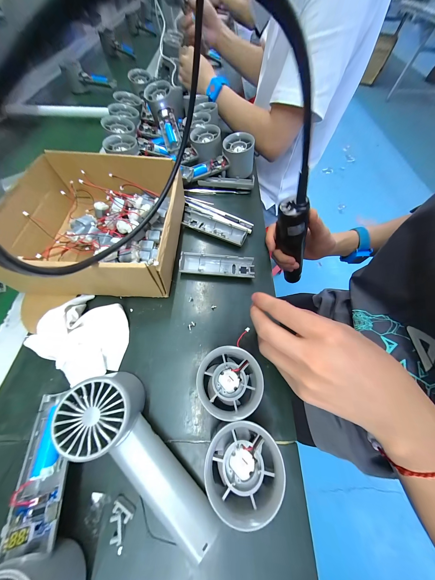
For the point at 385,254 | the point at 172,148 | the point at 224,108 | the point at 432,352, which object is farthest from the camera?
the point at 224,108

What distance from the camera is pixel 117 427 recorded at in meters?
0.141

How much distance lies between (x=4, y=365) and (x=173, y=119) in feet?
1.643

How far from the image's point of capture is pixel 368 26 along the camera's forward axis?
1.011ft

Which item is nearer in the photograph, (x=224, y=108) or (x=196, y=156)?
(x=196, y=156)

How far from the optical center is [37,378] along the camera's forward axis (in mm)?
198

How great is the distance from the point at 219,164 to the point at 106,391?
1.292 ft

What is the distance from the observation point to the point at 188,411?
191mm

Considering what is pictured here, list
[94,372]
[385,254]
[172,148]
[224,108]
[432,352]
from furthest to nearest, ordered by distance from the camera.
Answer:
1. [224,108]
2. [172,148]
3. [385,254]
4. [432,352]
5. [94,372]

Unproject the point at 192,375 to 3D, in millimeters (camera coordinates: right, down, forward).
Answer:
(-28, 96, 207)

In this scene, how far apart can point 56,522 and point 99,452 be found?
0.059m

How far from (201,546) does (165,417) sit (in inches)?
3.54

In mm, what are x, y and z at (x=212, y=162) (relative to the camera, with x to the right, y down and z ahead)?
(-10, -250, 360)

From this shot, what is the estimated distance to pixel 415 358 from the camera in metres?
0.259

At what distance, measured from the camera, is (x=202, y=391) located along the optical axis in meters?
0.157

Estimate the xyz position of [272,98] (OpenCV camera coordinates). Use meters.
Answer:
(0.109, -0.378, 0.362)

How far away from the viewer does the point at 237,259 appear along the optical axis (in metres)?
0.272

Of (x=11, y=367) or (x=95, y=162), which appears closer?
(x=11, y=367)

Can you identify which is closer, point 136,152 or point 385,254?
point 385,254

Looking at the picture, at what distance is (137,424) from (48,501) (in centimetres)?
7.6

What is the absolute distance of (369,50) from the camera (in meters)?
0.365

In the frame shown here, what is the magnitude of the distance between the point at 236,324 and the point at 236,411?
10.0 cm

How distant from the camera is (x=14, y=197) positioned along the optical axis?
0.800ft
